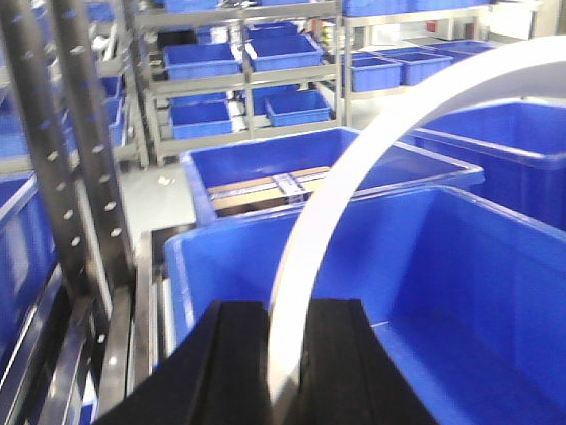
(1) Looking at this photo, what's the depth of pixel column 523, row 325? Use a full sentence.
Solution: Looking through the camera, pixel column 523, row 325 is about 471 mm away.
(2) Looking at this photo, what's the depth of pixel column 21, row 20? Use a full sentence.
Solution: Looking through the camera, pixel column 21, row 20 is about 646 mm away.
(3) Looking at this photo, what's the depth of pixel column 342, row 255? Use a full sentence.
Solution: Looking through the camera, pixel column 342, row 255 is about 573 mm away.
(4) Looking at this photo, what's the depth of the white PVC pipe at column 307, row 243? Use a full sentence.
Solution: Looking through the camera, the white PVC pipe at column 307, row 243 is about 107 mm away.
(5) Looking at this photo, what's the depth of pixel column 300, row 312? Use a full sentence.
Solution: Looking through the camera, pixel column 300, row 312 is about 102 mm away.
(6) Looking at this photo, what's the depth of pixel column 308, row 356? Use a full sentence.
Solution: Looking through the camera, pixel column 308, row 356 is about 92 mm away.
